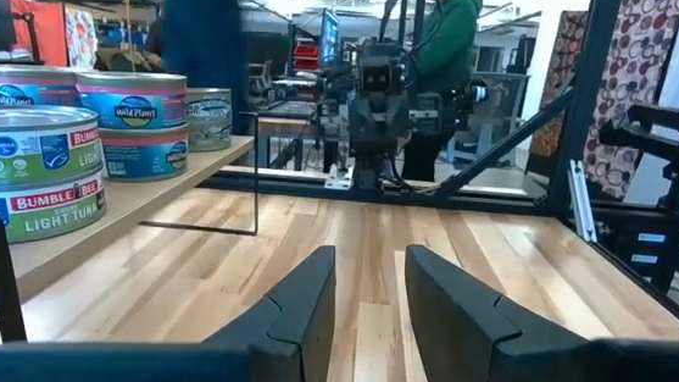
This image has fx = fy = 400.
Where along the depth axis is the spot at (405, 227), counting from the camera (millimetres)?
639 mm
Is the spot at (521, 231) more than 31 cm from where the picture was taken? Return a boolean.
true
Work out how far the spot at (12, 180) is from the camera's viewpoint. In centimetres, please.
20.0 cm
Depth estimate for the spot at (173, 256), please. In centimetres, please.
50.2 cm
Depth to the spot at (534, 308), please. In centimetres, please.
43.4 cm
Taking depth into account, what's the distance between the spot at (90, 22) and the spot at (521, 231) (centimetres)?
457.9 cm
